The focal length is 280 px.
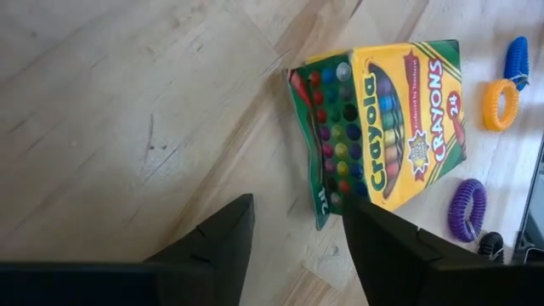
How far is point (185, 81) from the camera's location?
0.085 m

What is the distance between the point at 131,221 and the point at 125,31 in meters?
0.053

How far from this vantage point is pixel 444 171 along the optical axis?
15.1 cm

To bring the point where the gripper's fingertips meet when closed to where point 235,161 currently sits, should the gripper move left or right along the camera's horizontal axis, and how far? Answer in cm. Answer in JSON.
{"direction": "left", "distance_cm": 2.4}

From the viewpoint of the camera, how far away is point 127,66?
75 mm

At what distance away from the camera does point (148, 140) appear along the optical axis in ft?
0.261

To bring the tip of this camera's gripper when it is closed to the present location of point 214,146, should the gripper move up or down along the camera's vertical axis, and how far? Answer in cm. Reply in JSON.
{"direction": "up", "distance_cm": 2.2}

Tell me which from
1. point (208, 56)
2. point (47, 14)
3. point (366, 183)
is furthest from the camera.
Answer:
point (366, 183)

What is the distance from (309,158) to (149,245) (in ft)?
0.224

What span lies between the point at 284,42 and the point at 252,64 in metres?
0.018

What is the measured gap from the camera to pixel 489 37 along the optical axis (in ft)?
0.782

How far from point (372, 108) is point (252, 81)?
0.050m

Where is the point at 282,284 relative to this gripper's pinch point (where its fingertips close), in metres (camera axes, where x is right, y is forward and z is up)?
(-0.007, 0.003, -0.034)

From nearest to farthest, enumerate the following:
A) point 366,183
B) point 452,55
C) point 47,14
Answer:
1. point 47,14
2. point 366,183
3. point 452,55

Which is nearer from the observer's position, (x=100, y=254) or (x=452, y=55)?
(x=100, y=254)

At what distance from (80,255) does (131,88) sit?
46 millimetres

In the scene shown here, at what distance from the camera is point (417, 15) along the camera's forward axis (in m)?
0.166

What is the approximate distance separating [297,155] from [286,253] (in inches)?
1.61

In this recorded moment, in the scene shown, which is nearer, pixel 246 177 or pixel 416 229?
pixel 416 229

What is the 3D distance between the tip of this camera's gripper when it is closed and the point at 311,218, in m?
0.015

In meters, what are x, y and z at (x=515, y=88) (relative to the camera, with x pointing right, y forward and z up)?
(0.228, 0.258, 0.063)

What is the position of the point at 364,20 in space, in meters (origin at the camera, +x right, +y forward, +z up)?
(0.045, 0.136, 0.067)

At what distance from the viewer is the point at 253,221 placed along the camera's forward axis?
101 mm

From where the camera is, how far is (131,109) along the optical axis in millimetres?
76

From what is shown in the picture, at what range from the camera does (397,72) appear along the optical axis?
122 millimetres

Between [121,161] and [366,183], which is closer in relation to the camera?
[121,161]

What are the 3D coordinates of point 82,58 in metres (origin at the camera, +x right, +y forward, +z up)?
(-0.049, 0.069, 0.025)
